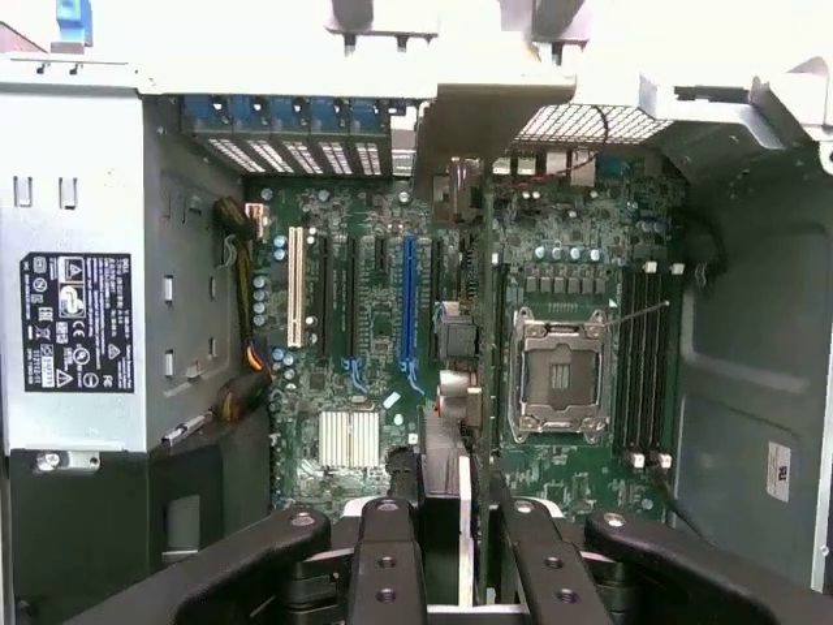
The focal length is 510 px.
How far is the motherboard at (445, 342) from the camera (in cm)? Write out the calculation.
Actual size ~ 30.7 cm
Opposite edges: (269, 348), (676, 335)
Apparent size = sqrt((676 - 269)**2 + (348 - 335)**2) = 407 px
Depth = focal length * actual size / apparent size = 510 * 30.7 / 407 = 38.5 cm
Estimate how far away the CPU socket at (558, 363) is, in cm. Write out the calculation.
Actual size ~ 8.4 cm
Opposite edges: (557, 432), (559, 320)
Apparent size = sqrt((559 - 557)**2 + (432 - 320)**2) = 112 px
Depth = focal length * actual size / apparent size = 510 * 8.4 / 112 = 38.2 cm
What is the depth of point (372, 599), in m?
0.073
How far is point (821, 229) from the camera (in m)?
0.248
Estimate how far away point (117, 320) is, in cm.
23.4
